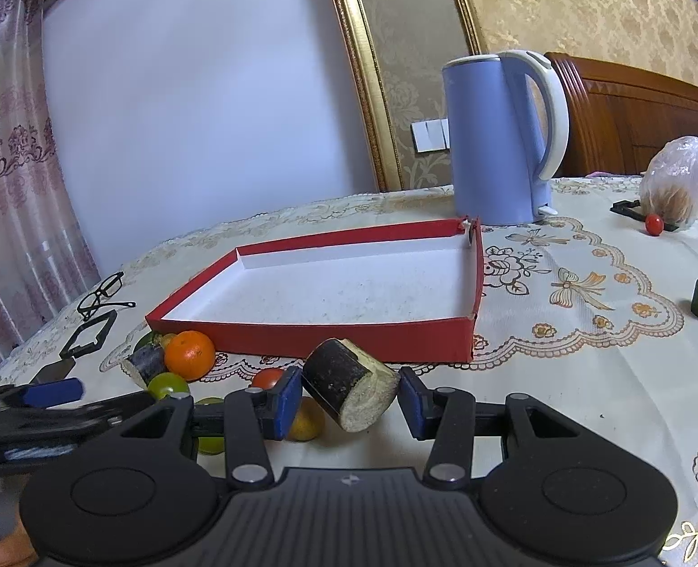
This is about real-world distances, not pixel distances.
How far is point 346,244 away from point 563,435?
1.160 ft

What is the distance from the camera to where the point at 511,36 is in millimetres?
771

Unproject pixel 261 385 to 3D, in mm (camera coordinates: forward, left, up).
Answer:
(189, 52, -60)

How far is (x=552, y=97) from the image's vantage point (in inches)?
11.28

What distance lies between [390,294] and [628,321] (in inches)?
8.34

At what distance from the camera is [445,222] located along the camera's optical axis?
35.7 centimetres

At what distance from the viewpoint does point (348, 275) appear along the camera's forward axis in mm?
362

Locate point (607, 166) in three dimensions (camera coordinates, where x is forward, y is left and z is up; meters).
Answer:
(0.812, -0.841, 0.392)

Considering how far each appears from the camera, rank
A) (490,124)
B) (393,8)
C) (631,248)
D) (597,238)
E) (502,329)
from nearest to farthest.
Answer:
(502,329)
(631,248)
(597,238)
(490,124)
(393,8)

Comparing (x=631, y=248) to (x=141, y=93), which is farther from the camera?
(x=141, y=93)

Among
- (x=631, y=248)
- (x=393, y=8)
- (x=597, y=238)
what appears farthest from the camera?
(x=393, y=8)

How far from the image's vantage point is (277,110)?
950 mm

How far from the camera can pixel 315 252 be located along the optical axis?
419 millimetres

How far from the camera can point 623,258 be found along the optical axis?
26.3cm

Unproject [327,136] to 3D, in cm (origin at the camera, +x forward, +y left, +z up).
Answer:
(98.4, 6.8, 46.0)

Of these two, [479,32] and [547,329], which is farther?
[479,32]

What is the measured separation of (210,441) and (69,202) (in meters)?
1.47

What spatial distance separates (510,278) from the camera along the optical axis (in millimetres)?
287

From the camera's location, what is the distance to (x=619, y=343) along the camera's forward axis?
0.17 meters

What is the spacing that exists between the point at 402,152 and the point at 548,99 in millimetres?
646

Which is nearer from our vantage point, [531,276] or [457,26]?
[531,276]

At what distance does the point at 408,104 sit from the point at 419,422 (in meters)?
0.95

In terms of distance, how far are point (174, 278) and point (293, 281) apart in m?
0.28
